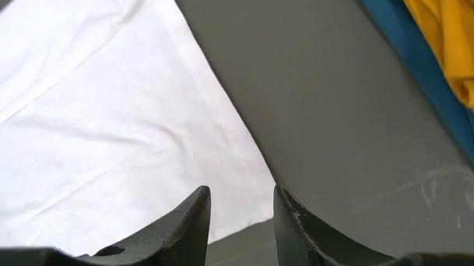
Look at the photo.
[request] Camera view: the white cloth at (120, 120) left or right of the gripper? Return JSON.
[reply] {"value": "left"}
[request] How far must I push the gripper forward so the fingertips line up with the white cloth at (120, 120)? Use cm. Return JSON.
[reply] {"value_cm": 14.5}
